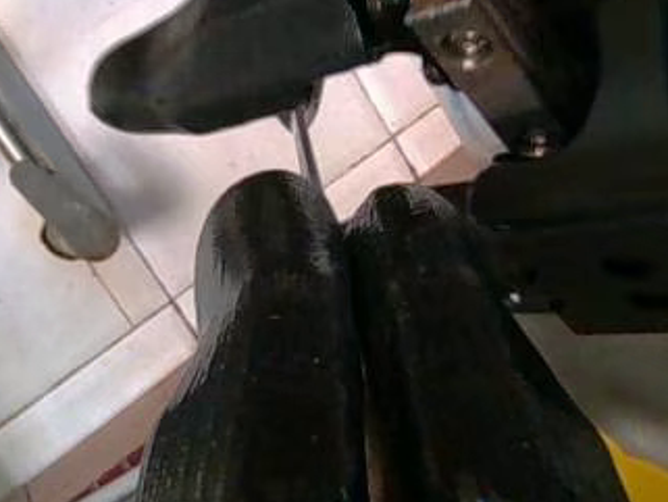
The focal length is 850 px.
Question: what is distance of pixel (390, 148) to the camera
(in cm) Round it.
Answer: 59 centimetres

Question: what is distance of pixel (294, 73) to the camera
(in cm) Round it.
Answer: 13 centimetres

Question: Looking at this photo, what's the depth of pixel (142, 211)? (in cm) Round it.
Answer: 51 centimetres

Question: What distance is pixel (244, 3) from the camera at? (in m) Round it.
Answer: 0.13 metres

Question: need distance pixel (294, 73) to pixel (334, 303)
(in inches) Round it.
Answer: 3 inches

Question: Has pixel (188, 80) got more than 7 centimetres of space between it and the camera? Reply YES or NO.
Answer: YES

